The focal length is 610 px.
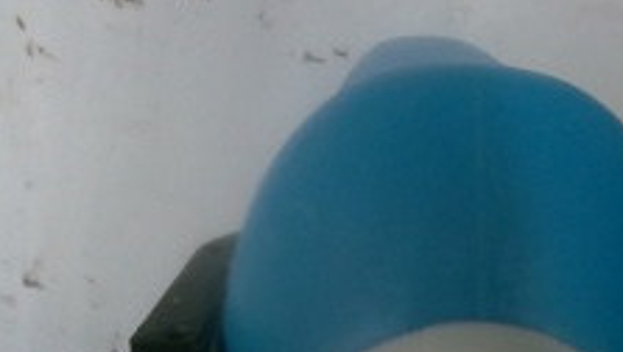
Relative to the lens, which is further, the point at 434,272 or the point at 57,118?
the point at 57,118

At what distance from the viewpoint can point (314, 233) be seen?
0.08 metres

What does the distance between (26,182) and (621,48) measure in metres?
0.22

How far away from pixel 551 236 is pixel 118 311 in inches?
8.26

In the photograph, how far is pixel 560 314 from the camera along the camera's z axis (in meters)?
0.07

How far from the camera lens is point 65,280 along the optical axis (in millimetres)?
247

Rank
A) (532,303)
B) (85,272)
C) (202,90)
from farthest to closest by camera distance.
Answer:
1. (85,272)
2. (202,90)
3. (532,303)

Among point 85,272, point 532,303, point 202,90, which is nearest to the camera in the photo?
point 532,303

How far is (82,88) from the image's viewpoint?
0.753 ft

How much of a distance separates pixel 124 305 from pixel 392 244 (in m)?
0.20

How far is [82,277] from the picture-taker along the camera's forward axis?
0.25m

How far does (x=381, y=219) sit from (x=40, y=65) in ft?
0.63

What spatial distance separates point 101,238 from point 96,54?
0.07 metres

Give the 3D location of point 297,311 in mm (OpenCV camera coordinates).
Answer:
(-2, 17, 75)

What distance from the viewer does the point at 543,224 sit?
73 millimetres

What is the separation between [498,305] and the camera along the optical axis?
0.226ft

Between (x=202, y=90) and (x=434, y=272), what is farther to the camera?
(x=202, y=90)

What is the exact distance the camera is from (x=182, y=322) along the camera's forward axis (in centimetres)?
8.1

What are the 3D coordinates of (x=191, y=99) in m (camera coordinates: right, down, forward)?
(-0.042, -0.027, 0.225)

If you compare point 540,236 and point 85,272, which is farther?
point 85,272

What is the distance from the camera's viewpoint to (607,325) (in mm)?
70

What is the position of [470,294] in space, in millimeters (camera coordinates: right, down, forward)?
(19, 14, 69)

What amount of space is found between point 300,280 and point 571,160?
38 millimetres
